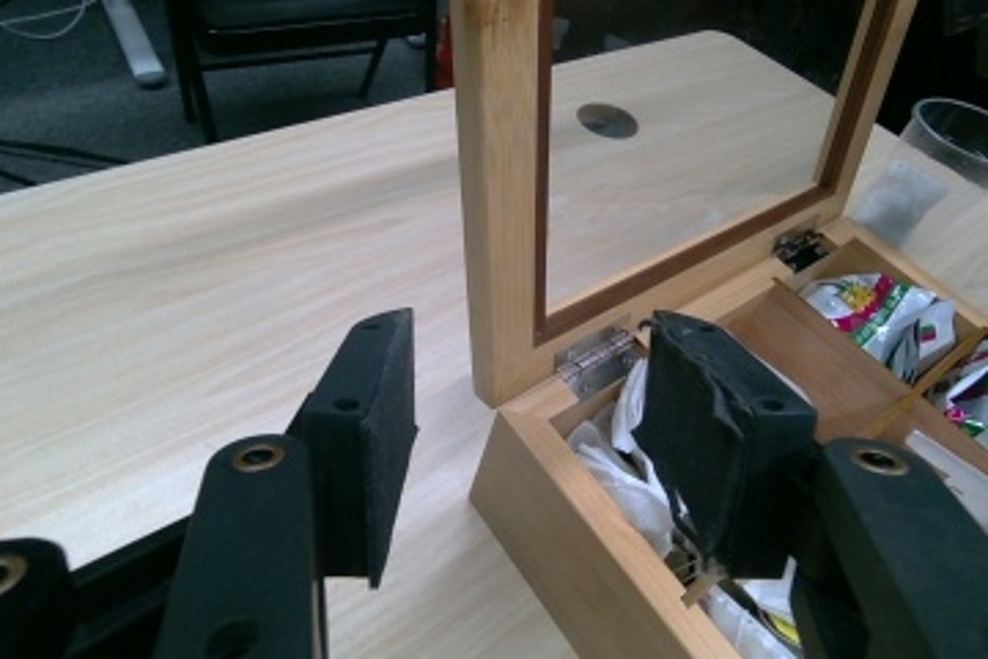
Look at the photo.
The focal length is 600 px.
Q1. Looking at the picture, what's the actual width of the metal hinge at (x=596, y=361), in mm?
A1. around 17 millimetres

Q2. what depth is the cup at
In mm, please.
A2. around 366 millimetres

